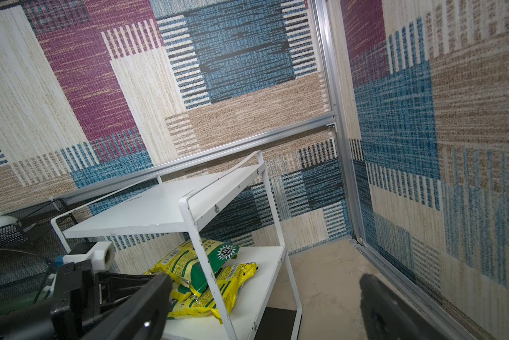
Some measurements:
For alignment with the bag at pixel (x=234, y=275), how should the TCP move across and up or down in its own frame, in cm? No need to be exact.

left: 5; down: 20

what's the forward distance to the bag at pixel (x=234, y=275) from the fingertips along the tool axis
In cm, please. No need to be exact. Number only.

16

